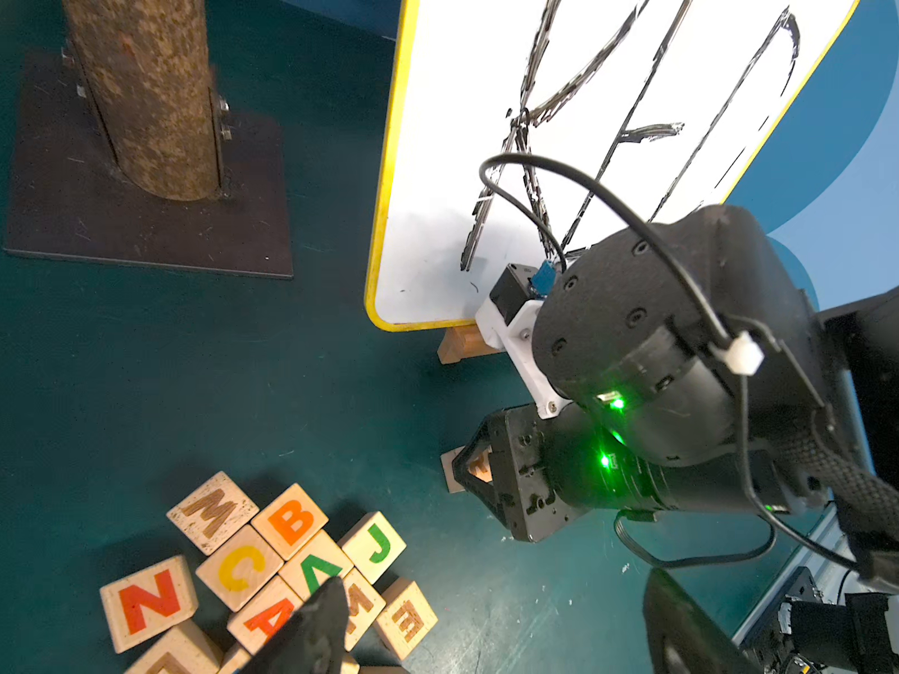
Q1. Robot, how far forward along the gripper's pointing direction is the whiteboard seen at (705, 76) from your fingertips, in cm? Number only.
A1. 24.4

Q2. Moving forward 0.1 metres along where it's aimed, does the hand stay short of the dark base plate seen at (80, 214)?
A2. Yes

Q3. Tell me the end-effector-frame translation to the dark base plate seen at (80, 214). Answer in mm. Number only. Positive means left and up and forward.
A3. (249, 63, 180)

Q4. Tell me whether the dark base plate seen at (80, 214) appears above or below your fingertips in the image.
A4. Above

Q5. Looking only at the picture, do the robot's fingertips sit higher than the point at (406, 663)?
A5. Yes

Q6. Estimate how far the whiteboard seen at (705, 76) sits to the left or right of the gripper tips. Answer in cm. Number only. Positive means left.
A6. -14.1

